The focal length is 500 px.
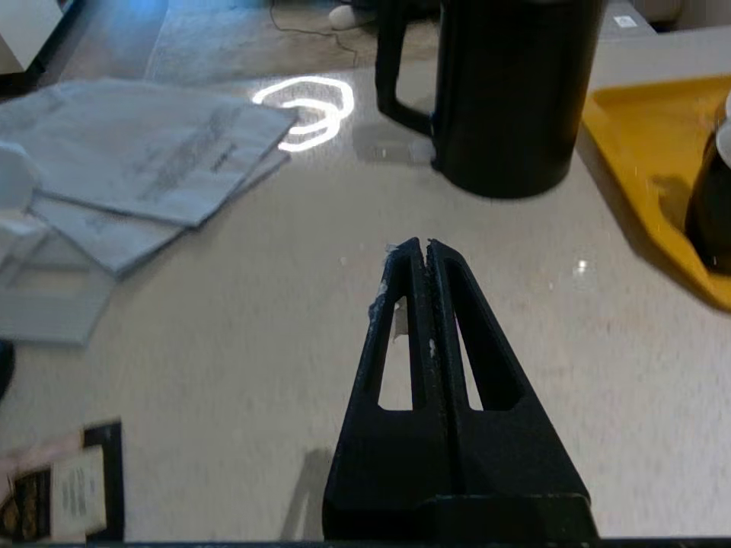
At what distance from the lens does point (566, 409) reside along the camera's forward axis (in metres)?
0.330

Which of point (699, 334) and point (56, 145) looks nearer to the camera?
point (699, 334)

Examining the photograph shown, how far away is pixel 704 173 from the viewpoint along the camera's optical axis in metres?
0.356

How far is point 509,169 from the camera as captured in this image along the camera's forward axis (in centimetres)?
44.3

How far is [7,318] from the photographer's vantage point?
42.0 centimetres

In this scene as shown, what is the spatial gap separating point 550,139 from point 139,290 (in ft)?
1.252

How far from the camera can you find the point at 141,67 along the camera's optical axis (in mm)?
2422

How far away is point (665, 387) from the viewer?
0.334 metres

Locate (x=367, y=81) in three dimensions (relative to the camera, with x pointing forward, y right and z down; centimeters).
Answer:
(61.4, 0.2, -24.0)

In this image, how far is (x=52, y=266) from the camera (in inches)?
17.96

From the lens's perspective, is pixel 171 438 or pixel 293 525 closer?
pixel 293 525

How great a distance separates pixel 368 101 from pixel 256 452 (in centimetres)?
42.3

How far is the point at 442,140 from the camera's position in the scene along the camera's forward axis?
46.5cm

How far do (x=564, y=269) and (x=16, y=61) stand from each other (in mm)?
2686

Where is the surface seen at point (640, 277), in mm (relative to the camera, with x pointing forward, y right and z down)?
(394, 224, 3)

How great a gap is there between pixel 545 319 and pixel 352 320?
0.150 metres

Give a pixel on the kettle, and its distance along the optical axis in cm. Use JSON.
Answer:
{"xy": [511, 91], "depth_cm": 39.3}

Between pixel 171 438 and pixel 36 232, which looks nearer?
pixel 171 438
